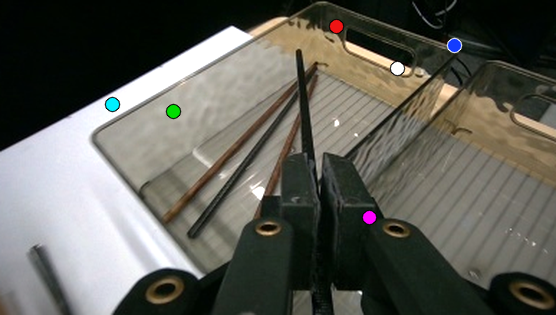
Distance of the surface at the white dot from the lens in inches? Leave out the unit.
12.3
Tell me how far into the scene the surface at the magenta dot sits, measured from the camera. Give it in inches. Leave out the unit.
2.9
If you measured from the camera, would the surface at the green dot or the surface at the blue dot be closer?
surface at the green dot
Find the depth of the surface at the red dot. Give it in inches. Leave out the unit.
13.0
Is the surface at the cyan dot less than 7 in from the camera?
No.
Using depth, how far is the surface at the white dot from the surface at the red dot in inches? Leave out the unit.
3.1
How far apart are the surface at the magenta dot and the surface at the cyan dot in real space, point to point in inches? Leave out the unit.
14.8
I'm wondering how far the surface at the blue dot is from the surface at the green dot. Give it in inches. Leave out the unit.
58.3
